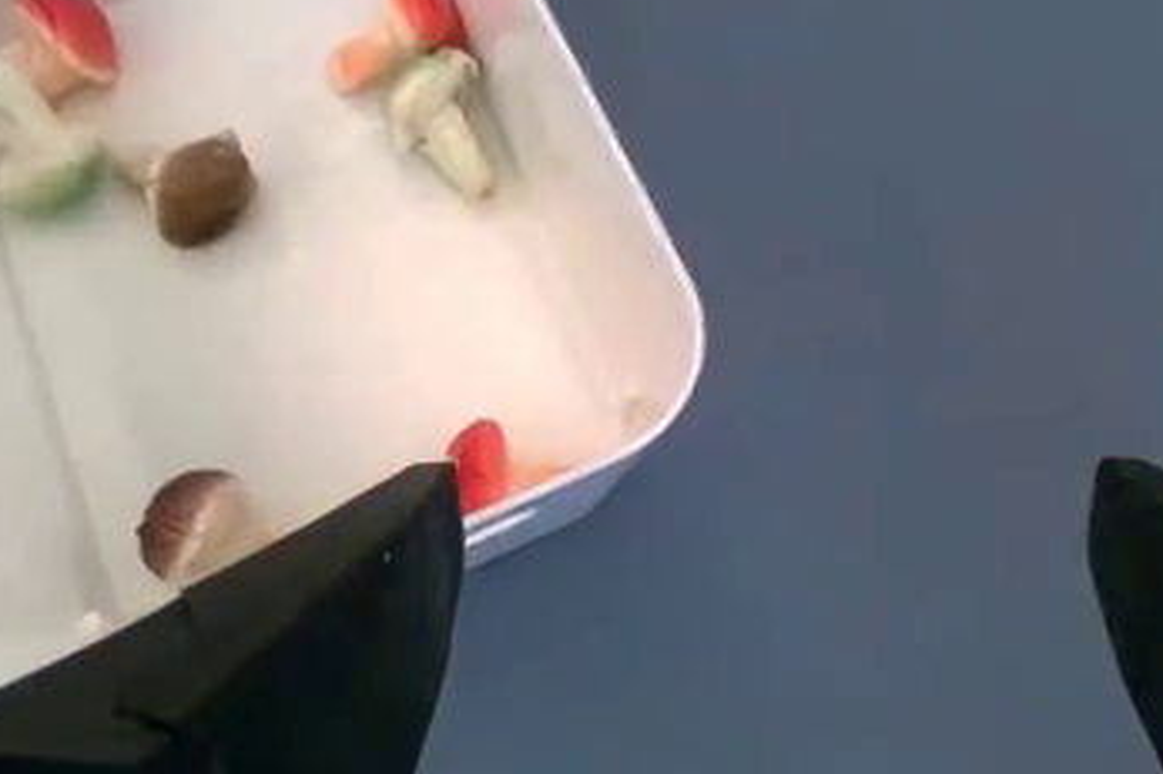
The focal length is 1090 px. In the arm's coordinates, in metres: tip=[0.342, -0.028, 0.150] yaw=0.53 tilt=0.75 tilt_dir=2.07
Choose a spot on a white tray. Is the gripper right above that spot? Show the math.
White tray: pixel (289, 353)
Where the gripper would land: (701, 663)
Gap right in the picture ≈ -0.100 m
Gap up in the picture ≈ 0.071 m
Picture right, in the arm's axes = (cos(yaw), sin(yaw)) = (cos(0.53), sin(0.53)) = (0.863, 0.506)
Picture up, in the arm's axes = (-sin(yaw), cos(yaw)) = (-0.506, 0.863)
Move = gap right · picture right + gap up · picture up = -0.100 · (0.863, 0.506) + 0.071 · (-0.506, 0.863) = (-0.122, 0.011) m
Goal = tip + move = (0.342, -0.028) + (-0.122, 0.011) = (0.220, -0.017) m
Distance to move = √((-0.122)² + 0.011²) = 0.122 m
Lined up (within 0.02 m)? 0.122 ≥ 0.02, so no
